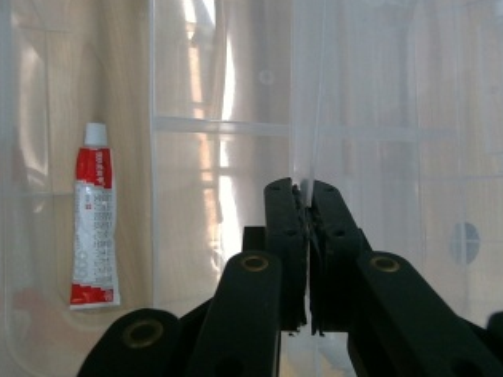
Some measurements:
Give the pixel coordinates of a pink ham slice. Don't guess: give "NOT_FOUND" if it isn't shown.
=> NOT_FOUND
